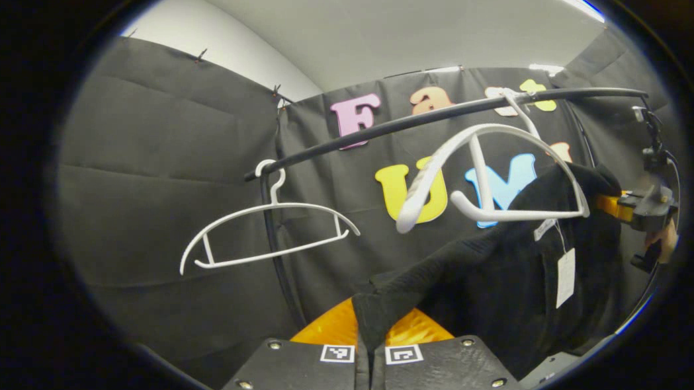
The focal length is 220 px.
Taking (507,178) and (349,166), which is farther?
(349,166)

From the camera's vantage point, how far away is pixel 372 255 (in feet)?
3.522

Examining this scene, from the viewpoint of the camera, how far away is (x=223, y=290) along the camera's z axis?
2.421 feet

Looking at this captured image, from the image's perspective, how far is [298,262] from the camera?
1149 millimetres

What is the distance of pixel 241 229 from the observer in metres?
0.905

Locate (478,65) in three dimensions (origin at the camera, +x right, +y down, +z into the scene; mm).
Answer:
(1821, -2108, 2025)

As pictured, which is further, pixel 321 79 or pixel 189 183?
pixel 321 79

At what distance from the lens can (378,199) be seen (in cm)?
109.3

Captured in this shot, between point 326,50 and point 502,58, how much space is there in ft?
7.885

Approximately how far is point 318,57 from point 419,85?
1.833m

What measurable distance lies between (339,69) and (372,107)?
1885 mm

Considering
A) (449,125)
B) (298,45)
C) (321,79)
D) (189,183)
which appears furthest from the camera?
(321,79)

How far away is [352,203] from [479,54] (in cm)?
284.8

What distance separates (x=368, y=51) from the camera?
208.9 centimetres

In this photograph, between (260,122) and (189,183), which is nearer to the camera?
(189,183)

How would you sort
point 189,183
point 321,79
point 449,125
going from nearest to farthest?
point 189,183 < point 449,125 < point 321,79

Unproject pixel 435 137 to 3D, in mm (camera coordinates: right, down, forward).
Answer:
(468, -346, 1016)

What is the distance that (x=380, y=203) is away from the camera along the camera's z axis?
108.9 centimetres

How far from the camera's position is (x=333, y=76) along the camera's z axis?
258.0cm

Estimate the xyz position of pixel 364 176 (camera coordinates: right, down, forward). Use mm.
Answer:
(92, -115, 1130)

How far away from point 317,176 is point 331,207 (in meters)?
0.223

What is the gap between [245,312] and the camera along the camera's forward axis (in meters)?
0.772

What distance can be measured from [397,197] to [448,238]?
352mm
